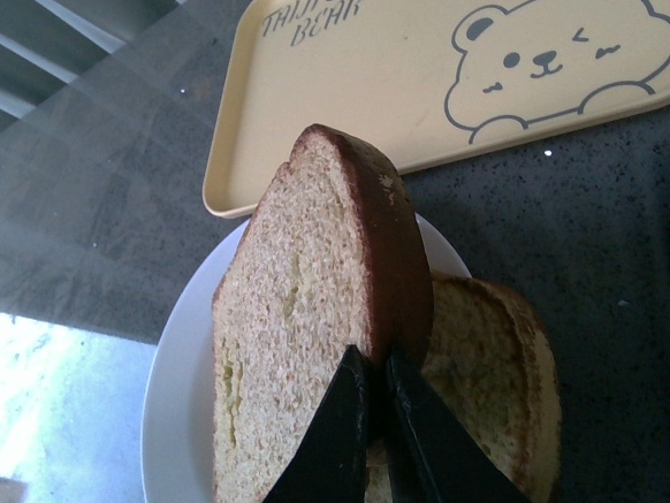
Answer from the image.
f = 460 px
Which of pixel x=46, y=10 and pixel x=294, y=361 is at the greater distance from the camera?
Pixel x=46, y=10.
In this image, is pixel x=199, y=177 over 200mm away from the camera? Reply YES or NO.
YES.
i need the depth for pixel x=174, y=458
242mm.
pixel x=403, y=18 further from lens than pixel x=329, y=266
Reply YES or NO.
YES.
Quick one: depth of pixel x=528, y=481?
117mm.
